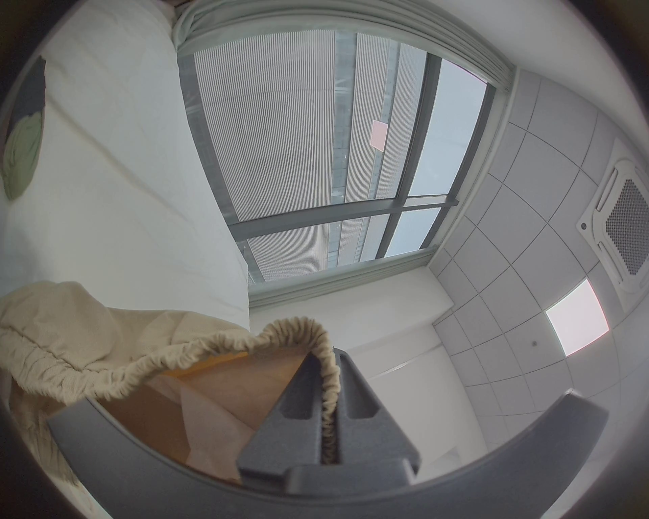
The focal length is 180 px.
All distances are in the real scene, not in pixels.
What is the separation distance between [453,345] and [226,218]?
3553 mm

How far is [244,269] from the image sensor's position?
146.1cm

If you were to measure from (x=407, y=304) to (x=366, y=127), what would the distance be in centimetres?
213.7

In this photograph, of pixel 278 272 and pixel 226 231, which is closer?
pixel 226 231

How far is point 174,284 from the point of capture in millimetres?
476

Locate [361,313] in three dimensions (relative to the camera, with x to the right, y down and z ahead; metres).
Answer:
(0.475, 0.682, 2.148)

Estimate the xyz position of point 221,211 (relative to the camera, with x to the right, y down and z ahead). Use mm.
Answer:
(-822, -388, 1257)

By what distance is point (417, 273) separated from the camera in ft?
8.426

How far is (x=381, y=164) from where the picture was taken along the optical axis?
1360 mm

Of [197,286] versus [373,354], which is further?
[373,354]

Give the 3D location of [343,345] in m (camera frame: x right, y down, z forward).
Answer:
(0.221, 0.984, 1.890)

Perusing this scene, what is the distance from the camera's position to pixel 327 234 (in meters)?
1.704

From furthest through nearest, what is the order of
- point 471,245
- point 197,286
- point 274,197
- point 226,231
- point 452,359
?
point 452,359 > point 471,245 > point 274,197 > point 226,231 > point 197,286

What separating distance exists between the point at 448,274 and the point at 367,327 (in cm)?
149.1

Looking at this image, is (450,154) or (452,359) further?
(452,359)

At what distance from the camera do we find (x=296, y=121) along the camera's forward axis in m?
0.937

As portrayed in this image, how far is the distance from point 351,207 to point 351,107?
2.763ft

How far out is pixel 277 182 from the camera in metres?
1.251

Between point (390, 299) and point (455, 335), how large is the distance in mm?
1356

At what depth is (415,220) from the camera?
6.497 feet

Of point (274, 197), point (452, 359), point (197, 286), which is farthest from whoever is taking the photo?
point (452, 359)

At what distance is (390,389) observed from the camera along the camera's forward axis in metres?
2.136

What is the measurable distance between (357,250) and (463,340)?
219.7cm
